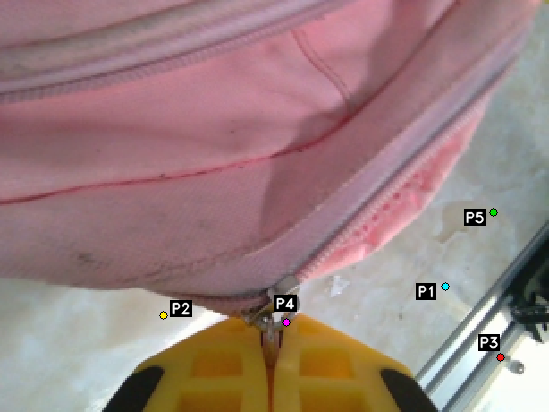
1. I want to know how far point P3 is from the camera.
0.285 m
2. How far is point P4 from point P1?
0.213 m
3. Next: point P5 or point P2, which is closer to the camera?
point P2
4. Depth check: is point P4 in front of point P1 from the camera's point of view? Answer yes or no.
yes
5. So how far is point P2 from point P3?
0.287 m
